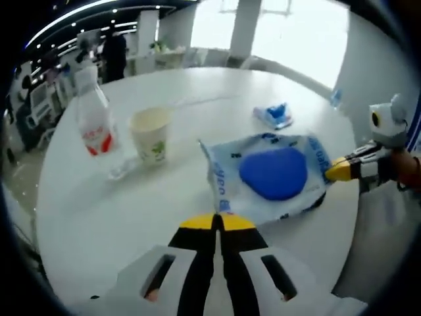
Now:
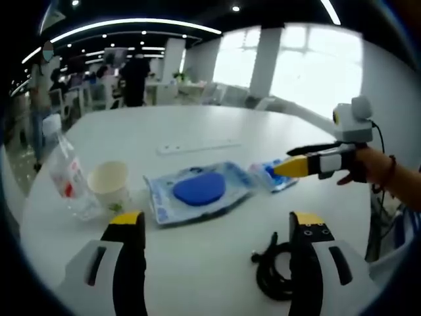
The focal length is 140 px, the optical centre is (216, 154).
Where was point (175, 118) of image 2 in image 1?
[170, 80]
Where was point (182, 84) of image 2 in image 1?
[160, 53]
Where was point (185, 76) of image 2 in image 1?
[163, 44]
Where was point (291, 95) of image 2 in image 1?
[273, 55]
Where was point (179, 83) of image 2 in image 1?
[157, 52]
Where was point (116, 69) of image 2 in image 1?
[91, 52]
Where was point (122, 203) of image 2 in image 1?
[164, 142]
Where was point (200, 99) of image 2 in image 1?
[181, 64]
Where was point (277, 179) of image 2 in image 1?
[276, 119]
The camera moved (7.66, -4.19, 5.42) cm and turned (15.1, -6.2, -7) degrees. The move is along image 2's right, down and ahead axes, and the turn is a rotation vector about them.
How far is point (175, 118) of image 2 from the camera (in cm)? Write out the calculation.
Match in image 1: (170, 80)
Lens distortion: too large to triangulate
Estimated depth ≈ 64.8 cm
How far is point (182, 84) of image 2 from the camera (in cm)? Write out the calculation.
Match in image 1: (160, 53)
Lens distortion: too large to triangulate
Estimated depth ≈ 278.0 cm
